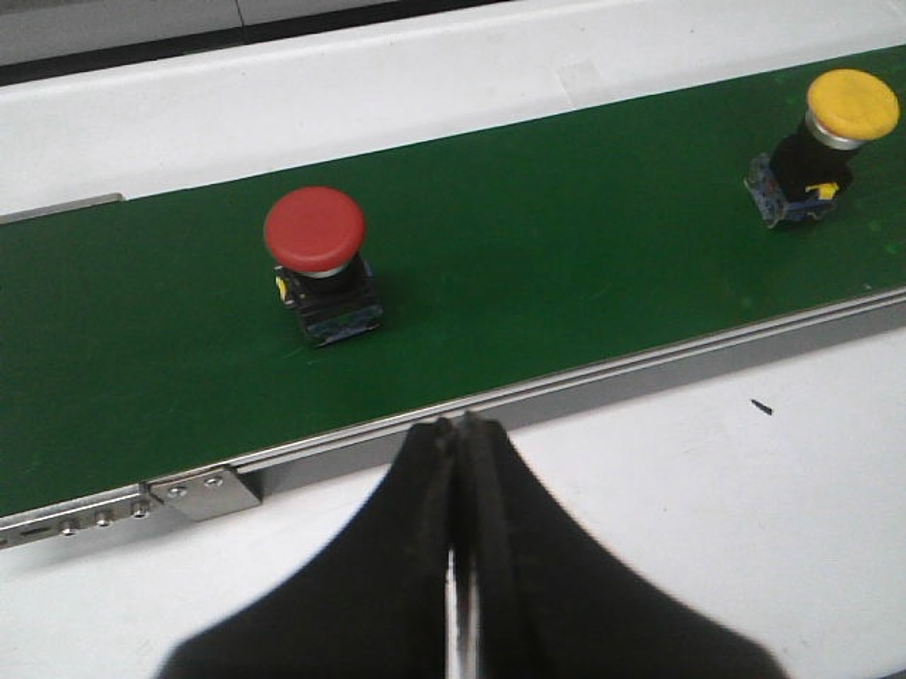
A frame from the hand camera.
Q1. Seen from the camera, does reaching the yellow button at (851, 102) from its left put the hand between the red button at (316, 225) and the yellow button at (851, 102)?
A1. yes

Q2. Does moving the red button at (316, 225) leftward, as the camera sees it, eat into the gap between it and the yellow button at (851, 102)?
A2. no

